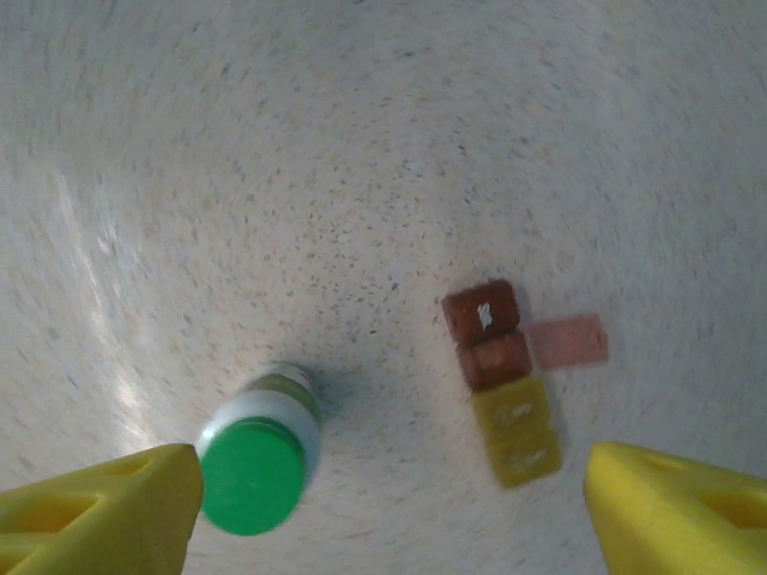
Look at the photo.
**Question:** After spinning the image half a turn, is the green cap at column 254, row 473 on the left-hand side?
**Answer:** No.

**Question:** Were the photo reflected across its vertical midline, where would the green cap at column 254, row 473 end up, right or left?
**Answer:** Right.

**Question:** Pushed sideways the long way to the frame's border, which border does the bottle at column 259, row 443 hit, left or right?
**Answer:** Right.

